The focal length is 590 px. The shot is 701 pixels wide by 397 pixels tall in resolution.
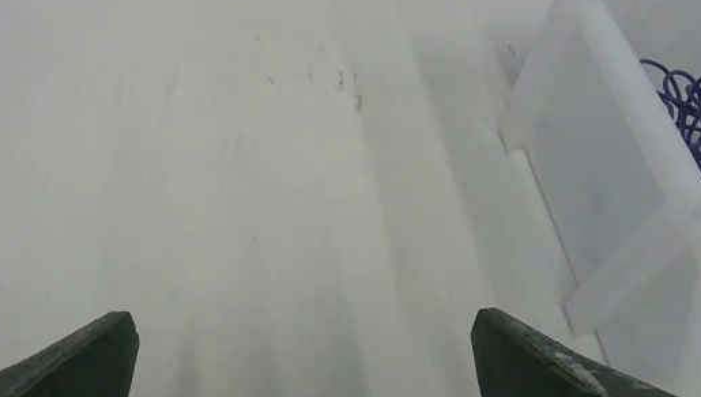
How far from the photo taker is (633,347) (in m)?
0.199

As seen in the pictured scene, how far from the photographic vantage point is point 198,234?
23.3 cm

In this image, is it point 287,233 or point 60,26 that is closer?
point 287,233

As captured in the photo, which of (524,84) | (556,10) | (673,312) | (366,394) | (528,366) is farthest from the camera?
(524,84)

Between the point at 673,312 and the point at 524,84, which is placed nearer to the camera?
the point at 673,312

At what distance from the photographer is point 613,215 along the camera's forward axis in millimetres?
208

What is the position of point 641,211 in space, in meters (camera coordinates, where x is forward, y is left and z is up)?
(0.189, -0.090, -0.004)

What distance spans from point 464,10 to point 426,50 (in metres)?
0.041

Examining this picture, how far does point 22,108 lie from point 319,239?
0.499ft

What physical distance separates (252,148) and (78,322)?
104mm

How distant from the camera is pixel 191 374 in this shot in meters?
0.200

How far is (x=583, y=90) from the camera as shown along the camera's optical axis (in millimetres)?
221

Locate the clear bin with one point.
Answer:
(596,152)

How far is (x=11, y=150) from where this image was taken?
249 mm

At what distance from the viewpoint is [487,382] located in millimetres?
138

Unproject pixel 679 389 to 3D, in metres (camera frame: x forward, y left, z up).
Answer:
(0.168, -0.093, -0.054)

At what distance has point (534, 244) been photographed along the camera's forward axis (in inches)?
9.68

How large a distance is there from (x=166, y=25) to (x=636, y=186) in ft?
0.763
